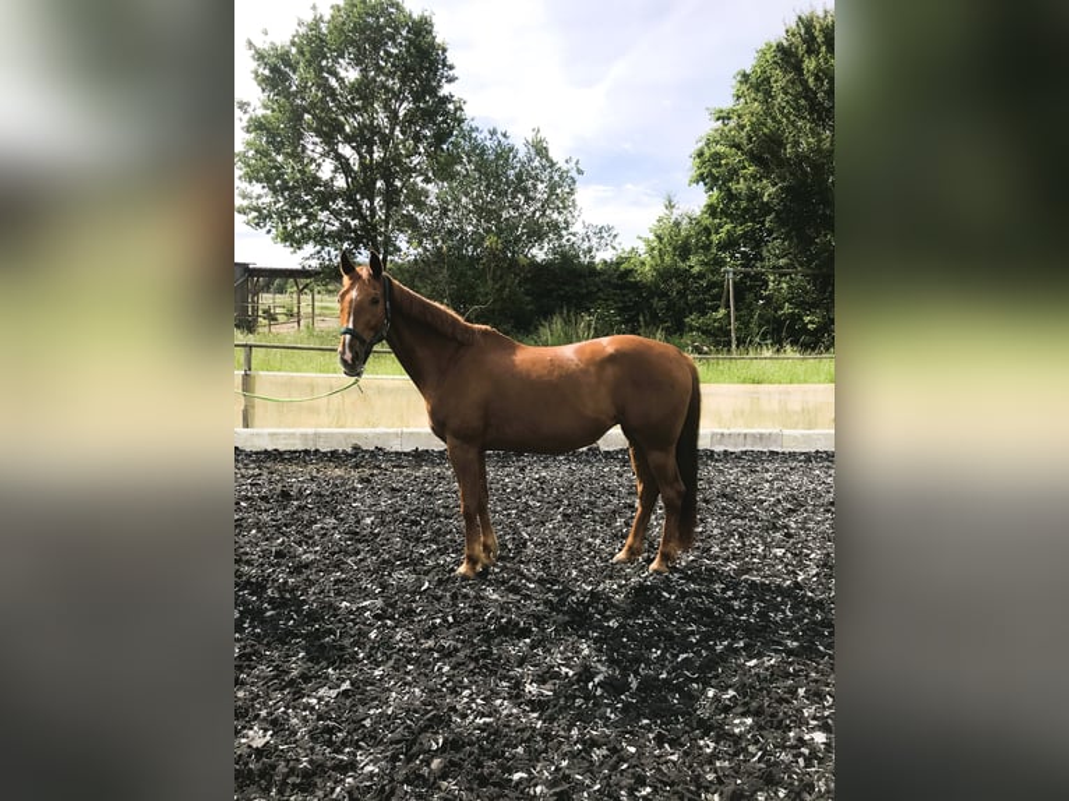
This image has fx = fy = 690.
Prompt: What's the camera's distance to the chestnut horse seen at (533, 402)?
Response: I'd estimate 458.9 cm.

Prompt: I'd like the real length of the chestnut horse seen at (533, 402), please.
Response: I'd put the chestnut horse seen at (533, 402) at 260.4 cm.

